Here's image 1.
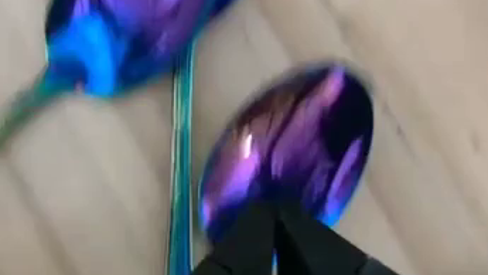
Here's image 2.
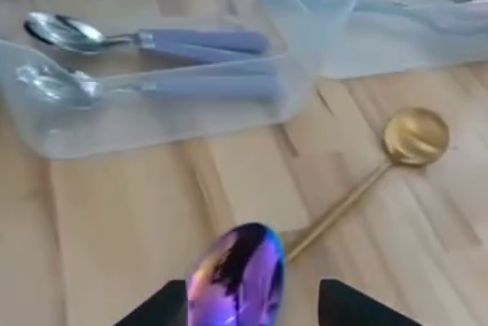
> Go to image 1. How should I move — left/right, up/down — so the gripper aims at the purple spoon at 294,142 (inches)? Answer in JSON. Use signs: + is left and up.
{"left_in": -0.2, "up_in": 0.4}
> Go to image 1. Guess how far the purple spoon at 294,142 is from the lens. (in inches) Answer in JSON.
{"estimate_in": 4.9}
